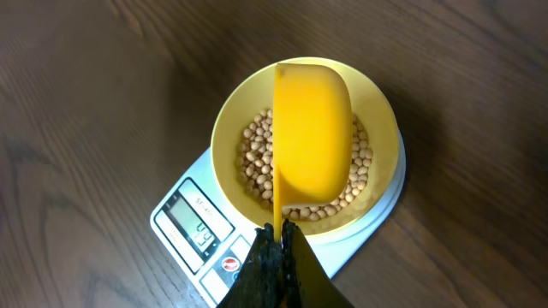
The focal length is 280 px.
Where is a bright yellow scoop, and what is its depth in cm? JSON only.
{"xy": [312, 110], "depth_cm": 10.0}
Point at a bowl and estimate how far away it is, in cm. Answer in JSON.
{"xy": [250, 98], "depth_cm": 20.7}
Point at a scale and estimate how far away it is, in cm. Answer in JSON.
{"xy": [204, 231], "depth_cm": 24.3}
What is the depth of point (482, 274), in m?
0.20
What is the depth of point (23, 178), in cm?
33.4
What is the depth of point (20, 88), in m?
0.38
